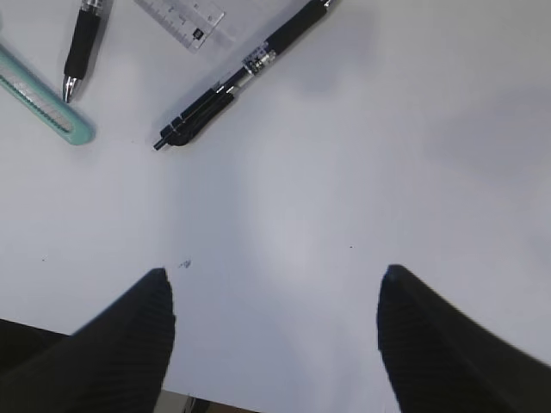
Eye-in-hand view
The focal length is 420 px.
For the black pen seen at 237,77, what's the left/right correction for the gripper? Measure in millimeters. left: 19 mm
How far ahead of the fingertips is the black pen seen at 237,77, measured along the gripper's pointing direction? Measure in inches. 6.3 in
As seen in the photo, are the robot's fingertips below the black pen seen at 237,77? yes
